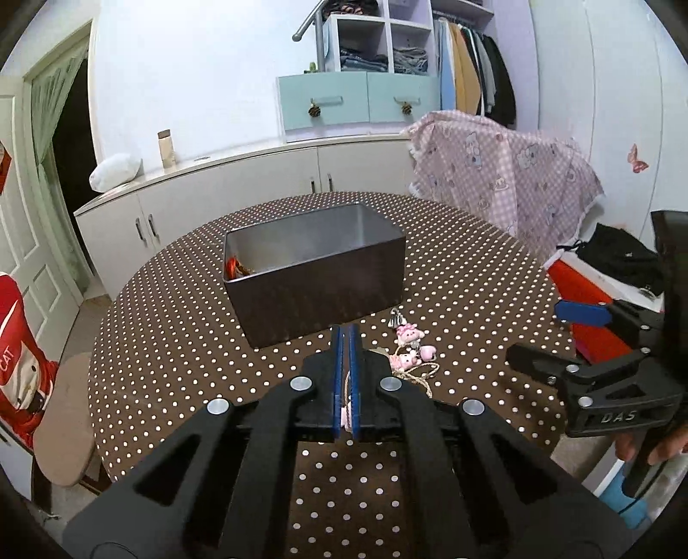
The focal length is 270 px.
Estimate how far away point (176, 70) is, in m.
0.880
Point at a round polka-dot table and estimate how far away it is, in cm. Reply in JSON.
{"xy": [172, 344], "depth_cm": 19.8}
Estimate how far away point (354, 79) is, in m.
0.902
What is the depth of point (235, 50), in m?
0.931
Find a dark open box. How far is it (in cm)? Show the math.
Location: (316, 284)
Opposite edges: (227, 294), (406, 244)
Span in pixels = √((406 − 227)² + (294 − 244)²) = 186 px
Physical span ≈ 13.6 cm
Distance = focal length × physical span / span in pixels = 270 × 13.6 / 186 = 19.7 cm
